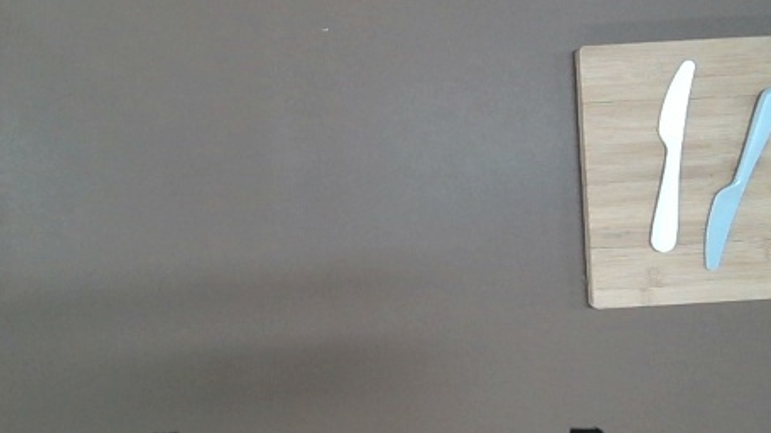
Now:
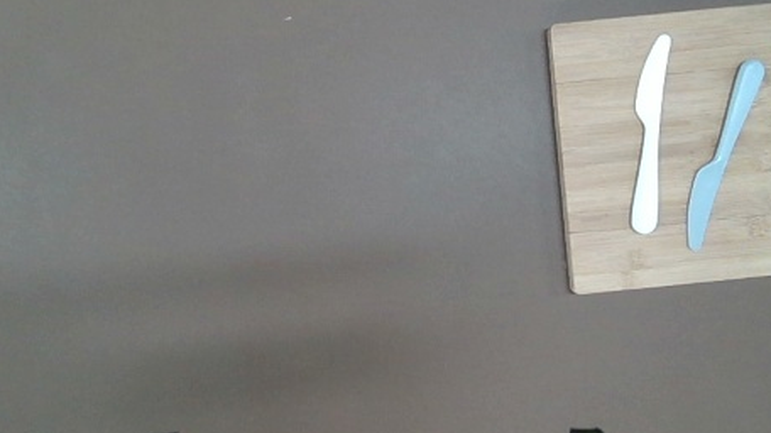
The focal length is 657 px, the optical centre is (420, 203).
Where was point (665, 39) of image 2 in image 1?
[689, 65]
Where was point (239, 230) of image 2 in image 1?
[268, 233]
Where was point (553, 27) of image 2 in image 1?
[582, 49]
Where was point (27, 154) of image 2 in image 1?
[66, 150]
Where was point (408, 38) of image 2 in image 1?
[441, 53]
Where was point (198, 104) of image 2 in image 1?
[235, 108]
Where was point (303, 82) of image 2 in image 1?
[337, 91]
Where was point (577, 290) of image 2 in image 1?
[595, 304]
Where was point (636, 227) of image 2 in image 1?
[655, 245]
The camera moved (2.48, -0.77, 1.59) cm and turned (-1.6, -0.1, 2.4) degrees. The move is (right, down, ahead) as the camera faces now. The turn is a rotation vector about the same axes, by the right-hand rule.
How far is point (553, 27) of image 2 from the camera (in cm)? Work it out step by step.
Same point in image 1: (582, 49)
Lens distortion: small
Corrected for the turn = (582, 49) rotated by (1.6, 0.1, -2.4) degrees = (577, 23)
Disparity in x = 577 − 553 = 24 px
Pixels from centre = 577 − 420 = 157 px
Depth = (focal length × move right − pixels from centre × move ahead) ÷ disparity = (657 × 2.48 − 157 × 1.59) ÷ 24 = (1629.36 − 249.63) ÷ 24 = 1379.73 ÷ 24 = 57.5 cm
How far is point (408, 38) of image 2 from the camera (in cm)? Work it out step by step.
Same point in image 1: (441, 53)
Lens distortion: small
Corrected for the turn = (441, 53) rotated by (1.6, 0.1, -2.4) degrees = (436, 33)
Disparity in x = 436 − 408 = 28 px
Pixels from centre = 436 − 420 = 16 px
Depth = (focal length × move right − pixels from centre × move ahead) ÷ disparity = (657 × 2.48 − 16 × 1.59) ÷ 28 = (1629.36 − 25.44) ÷ 28 = 1603.92 ÷ 28 = 57.3 cm
